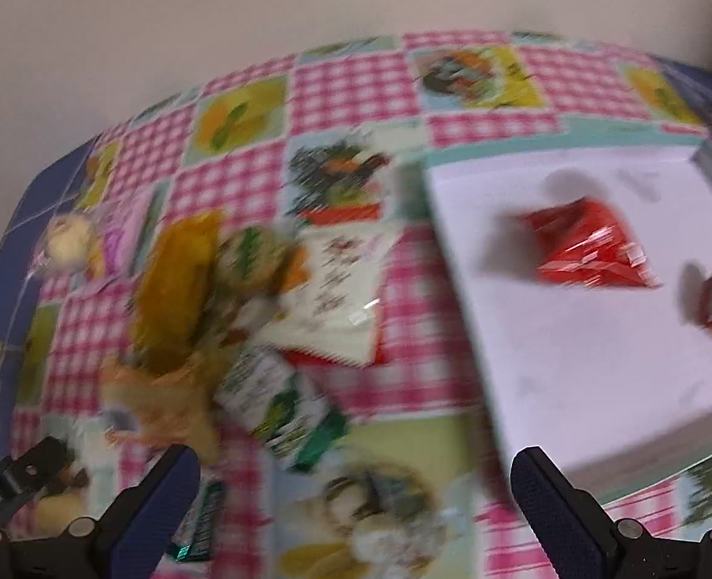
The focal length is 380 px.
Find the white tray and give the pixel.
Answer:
(578, 328)

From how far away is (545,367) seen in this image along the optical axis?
0.190m

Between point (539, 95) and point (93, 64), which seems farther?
point (93, 64)

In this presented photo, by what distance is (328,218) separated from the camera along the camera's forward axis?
0.267m

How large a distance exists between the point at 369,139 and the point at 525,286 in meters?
0.180

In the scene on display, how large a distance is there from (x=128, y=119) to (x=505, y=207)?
525 mm

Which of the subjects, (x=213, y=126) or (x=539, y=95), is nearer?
(x=539, y=95)

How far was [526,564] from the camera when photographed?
143mm

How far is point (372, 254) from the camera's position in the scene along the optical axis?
0.706ft

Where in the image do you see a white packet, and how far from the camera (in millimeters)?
[340,292], 207 millimeters

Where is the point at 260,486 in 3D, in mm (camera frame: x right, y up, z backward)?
(-56, -113, -193)

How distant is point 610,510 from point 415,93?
0.364m

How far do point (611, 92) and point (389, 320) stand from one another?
1.159 ft

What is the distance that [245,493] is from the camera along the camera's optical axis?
0.192 m

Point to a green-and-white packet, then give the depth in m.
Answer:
(279, 396), 0.190 m

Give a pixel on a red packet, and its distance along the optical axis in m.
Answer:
(585, 249), 0.167 m

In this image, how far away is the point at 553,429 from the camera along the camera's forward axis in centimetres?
17.4

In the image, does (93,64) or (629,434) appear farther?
(93,64)

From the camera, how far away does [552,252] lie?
0.177 meters

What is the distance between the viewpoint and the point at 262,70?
394 mm

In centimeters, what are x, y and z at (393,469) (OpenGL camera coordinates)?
(2.1, -9.6, -18.5)
